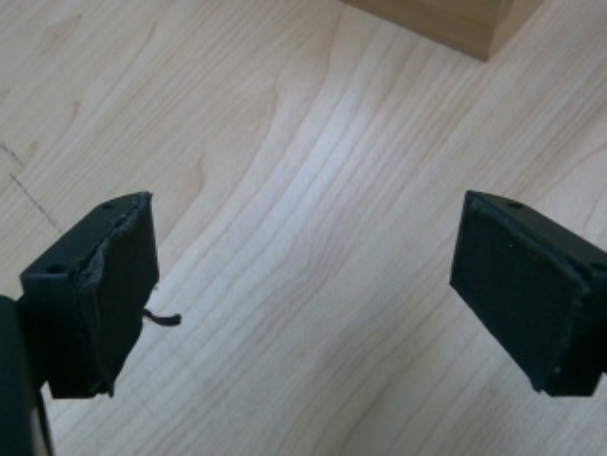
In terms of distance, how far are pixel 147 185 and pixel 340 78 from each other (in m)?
0.103

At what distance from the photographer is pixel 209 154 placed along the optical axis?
7.46 inches

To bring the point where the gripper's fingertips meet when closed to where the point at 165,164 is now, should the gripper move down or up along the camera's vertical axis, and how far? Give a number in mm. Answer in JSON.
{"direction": "up", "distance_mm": 26}

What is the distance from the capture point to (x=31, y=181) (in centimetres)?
20.9

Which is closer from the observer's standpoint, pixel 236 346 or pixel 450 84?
pixel 236 346

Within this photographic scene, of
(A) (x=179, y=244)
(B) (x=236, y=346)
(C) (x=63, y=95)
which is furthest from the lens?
(C) (x=63, y=95)

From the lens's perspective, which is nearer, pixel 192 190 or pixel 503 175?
pixel 503 175

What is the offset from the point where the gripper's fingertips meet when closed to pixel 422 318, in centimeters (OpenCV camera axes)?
(4.3, 3.5, 3.6)

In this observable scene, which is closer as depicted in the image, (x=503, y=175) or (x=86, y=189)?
(x=503, y=175)

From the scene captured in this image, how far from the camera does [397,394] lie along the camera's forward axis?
13.6 centimetres

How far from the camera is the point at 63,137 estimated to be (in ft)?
0.711

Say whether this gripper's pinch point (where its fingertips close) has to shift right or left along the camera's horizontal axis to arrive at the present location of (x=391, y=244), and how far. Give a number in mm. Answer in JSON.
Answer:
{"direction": "right", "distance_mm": 35}

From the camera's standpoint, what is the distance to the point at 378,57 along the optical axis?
0.191m

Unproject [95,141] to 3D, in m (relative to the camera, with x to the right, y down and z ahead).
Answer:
(-0.110, -0.046, 0.210)

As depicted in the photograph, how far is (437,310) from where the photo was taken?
0.143 meters

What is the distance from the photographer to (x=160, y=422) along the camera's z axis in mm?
147

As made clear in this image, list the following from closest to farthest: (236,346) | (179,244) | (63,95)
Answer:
(236,346), (179,244), (63,95)

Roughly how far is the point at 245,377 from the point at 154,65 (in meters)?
0.174

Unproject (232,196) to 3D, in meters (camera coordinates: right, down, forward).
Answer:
(-0.031, -0.014, 0.178)

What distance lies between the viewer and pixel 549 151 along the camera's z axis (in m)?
0.157

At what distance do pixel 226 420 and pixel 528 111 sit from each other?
0.162 meters

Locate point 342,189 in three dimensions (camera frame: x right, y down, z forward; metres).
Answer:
(0.015, -0.016, 0.168)

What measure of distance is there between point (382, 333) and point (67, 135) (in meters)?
0.193

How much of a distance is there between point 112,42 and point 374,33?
156mm

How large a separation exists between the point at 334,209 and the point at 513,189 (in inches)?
2.56

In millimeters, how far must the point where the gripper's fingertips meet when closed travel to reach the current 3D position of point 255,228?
64

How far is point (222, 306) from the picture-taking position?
15.9 cm
